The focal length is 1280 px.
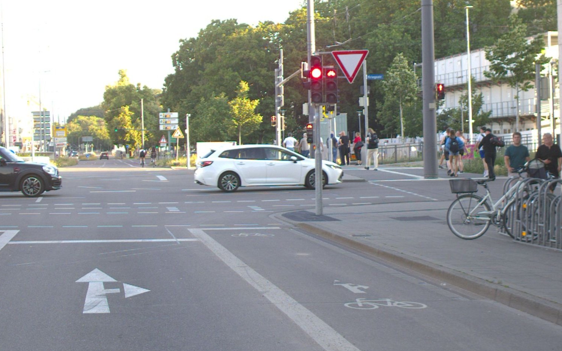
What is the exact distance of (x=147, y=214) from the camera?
29889mm

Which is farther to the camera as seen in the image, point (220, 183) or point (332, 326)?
point (220, 183)

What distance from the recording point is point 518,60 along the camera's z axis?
50.8 meters

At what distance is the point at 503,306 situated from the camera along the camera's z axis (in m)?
12.6

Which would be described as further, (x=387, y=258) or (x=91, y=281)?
(x=387, y=258)

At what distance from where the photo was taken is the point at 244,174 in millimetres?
39128

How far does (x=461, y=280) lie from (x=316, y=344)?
474cm

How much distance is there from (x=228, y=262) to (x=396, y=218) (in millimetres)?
10194

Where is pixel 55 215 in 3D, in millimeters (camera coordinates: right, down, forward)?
(-5182, 916, 29402)

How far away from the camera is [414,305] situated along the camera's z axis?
41.3ft

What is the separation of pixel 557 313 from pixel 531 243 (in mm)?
8065

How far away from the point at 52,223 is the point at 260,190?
1308cm

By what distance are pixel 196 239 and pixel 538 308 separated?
36.8 feet

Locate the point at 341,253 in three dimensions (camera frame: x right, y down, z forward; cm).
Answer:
(92, 117, 1932)

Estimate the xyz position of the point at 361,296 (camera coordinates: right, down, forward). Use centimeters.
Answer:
(85, 127, 1343)

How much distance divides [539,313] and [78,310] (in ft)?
14.2

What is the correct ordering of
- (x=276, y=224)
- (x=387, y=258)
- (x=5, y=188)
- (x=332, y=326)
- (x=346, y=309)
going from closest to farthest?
(x=332, y=326) < (x=346, y=309) < (x=387, y=258) < (x=276, y=224) < (x=5, y=188)

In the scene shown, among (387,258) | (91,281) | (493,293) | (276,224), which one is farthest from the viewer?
(276,224)

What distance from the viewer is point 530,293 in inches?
497

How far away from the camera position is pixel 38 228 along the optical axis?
25519 millimetres

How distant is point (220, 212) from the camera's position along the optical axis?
30.9 meters

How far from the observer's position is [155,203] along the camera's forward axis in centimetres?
3460

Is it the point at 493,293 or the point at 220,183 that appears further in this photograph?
the point at 220,183
